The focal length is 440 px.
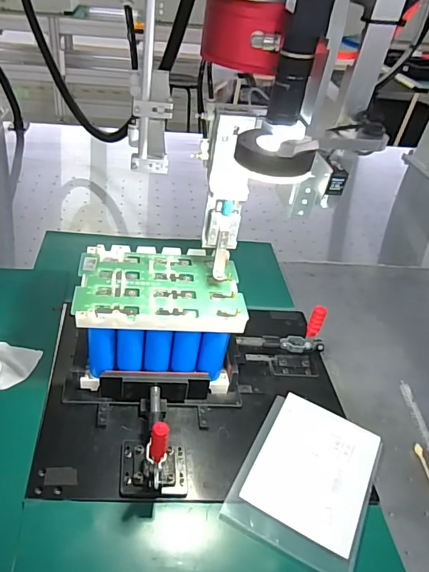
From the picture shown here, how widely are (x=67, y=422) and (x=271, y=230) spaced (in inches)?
29.36

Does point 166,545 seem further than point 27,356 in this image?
No

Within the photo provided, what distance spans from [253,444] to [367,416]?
0.665 feet

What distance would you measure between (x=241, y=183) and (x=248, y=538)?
458mm

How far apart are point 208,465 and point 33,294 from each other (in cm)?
47.0

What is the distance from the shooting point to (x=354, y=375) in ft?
2.62

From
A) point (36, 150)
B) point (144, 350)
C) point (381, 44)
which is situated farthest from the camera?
point (36, 150)

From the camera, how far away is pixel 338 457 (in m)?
0.65

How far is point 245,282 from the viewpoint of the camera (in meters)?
0.95

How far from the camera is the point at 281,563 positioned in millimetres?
522

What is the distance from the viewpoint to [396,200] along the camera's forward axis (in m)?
1.76

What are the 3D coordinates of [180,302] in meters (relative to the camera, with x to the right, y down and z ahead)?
(-0.053, 0.028, 0.635)

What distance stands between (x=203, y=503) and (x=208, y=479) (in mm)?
34

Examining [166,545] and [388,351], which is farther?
[388,351]

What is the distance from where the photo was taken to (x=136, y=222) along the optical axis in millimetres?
1134

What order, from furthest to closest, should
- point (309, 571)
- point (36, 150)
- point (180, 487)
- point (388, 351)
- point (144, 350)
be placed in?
point (36, 150)
point (388, 351)
point (144, 350)
point (180, 487)
point (309, 571)

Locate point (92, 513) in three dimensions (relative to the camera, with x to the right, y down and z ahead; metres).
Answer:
(-0.155, 0.291, 0.518)

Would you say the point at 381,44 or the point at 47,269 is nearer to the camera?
the point at 381,44

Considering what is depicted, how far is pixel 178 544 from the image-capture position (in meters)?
0.52

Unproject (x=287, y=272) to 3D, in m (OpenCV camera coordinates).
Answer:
(0.158, -0.022, 1.033)

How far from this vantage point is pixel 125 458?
581 millimetres

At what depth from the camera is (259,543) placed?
20.97 inches

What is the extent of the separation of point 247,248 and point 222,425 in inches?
19.85
